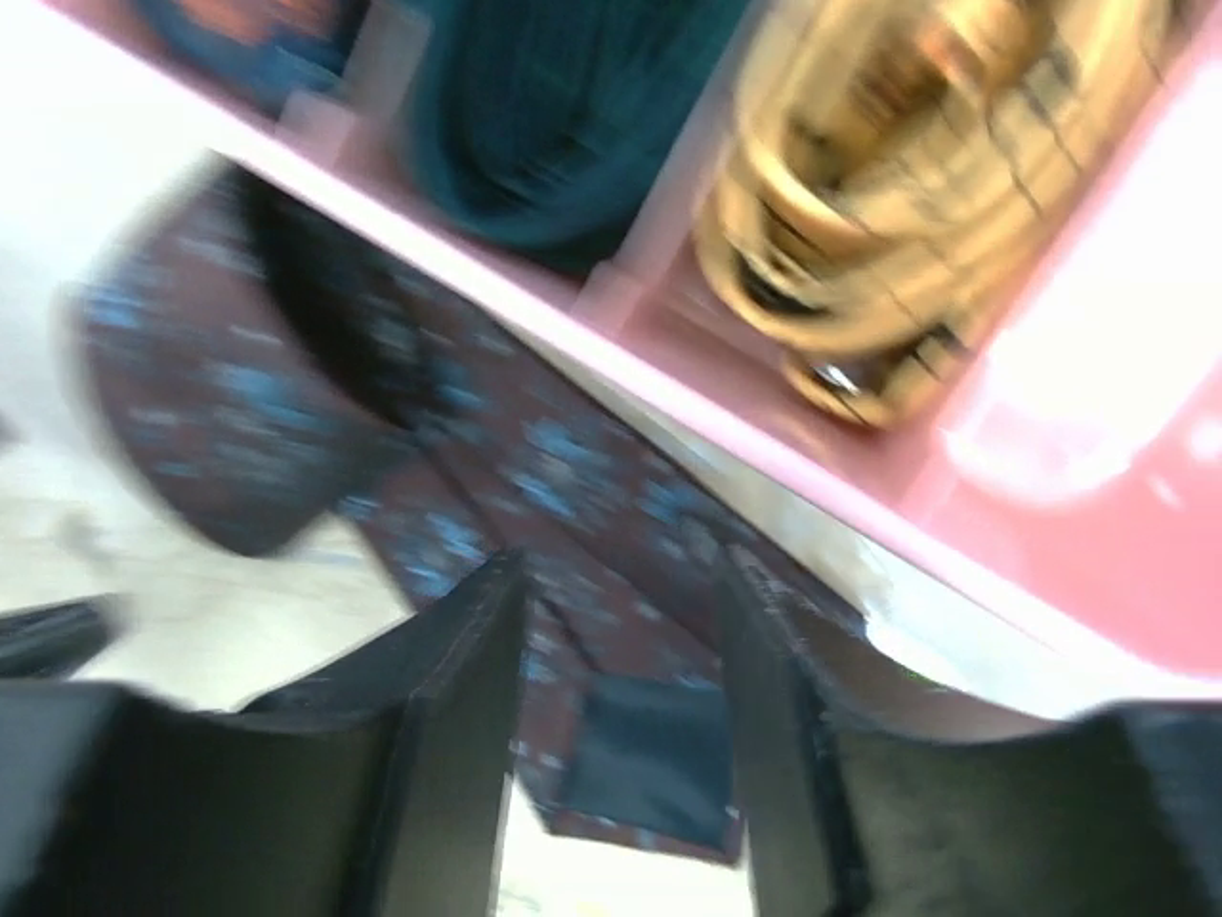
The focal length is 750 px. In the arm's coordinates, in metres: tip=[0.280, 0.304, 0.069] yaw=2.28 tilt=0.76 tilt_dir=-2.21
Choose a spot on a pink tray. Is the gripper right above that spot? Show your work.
Pink tray: pixel (1072, 453)
Spot straight below the gripper: (663, 509)
Error right in the image ≈ 0.096 m
Error up in the image ≈ 0.019 m
Image right, in the arm's axes = (cos(yaw), sin(yaw)) = (cos(2.28), sin(2.28)) = (-0.651, 0.759)
Image up, in the arm's axes = (-sin(yaw), cos(yaw)) = (-0.759, -0.651)
Move = error right × image right + error up × image up = 0.096 × (-0.651, 0.759) + 0.019 × (-0.759, -0.651) = (-0.077, 0.060) m
Goal = tip + move = (0.280, 0.304) + (-0.077, 0.060) = (0.203, 0.364) m
Distance to move = √((-0.077)² + 0.060²) = 0.098 m
Lined up (within 0.02 m)? 0.098 ≥ 0.02, so no
